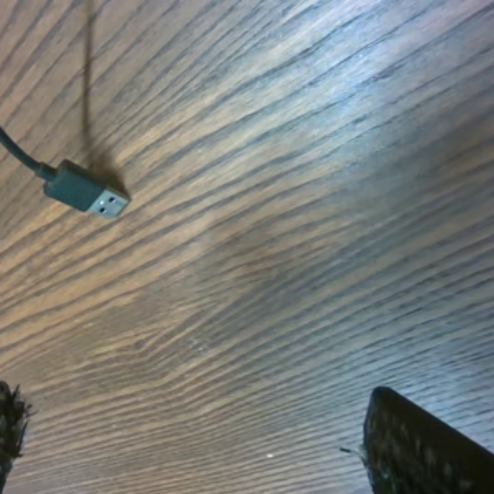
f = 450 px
Operator: Up-down offset from the TCP line to the plug located at (x=80, y=190), per the wrist camera?
Robot: Up by 2.0 centimeters
Operator: How far do the fingertips need to slide left or right to match up with the plug located at (x=80, y=190)?
Robot: Left by 4.5 centimeters
Operator: Project the fingertip-to-plug located at (x=80, y=190) vector onto the approach axis: how long is it?
Robot: 8.9 centimeters
